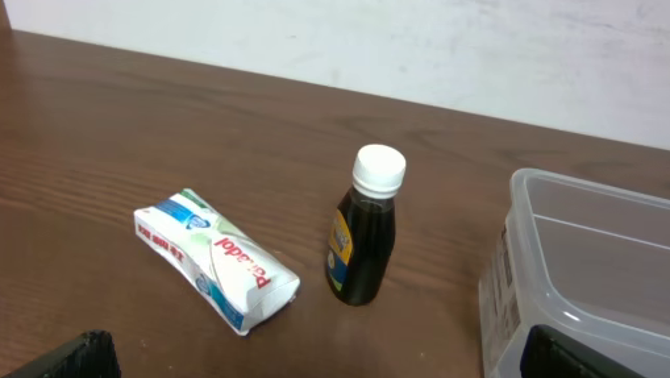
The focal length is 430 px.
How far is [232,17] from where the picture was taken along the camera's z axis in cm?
56.9

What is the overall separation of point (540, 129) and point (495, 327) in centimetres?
40.5

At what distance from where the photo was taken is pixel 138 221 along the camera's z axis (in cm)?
29.7

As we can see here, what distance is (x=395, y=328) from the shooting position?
291 mm

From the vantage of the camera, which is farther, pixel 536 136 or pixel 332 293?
pixel 536 136

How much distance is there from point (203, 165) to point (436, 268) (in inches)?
9.22

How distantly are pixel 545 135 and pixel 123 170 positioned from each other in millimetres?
515

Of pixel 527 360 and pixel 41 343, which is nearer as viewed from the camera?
pixel 527 360

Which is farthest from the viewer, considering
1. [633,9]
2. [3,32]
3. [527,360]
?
[3,32]

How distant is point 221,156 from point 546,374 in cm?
38.7

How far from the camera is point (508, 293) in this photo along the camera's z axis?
25.0cm

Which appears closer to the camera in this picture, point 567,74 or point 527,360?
point 527,360

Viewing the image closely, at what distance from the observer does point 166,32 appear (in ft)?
1.94

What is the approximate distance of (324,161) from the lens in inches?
17.61

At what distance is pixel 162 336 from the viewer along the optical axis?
0.26 meters

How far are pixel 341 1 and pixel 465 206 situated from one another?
30.3 cm

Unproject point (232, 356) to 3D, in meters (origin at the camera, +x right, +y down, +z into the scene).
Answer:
(-0.063, 0.102, 0.255)

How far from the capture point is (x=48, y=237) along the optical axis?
0.31 metres

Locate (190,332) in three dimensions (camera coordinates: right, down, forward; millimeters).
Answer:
(-92, 91, 263)

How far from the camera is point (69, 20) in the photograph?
59.9 centimetres

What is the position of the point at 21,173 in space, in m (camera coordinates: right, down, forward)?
(-0.277, -0.014, 0.359)

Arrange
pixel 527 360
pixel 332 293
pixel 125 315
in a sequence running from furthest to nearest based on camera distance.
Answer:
pixel 332 293
pixel 125 315
pixel 527 360

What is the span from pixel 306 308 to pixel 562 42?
1.525 ft
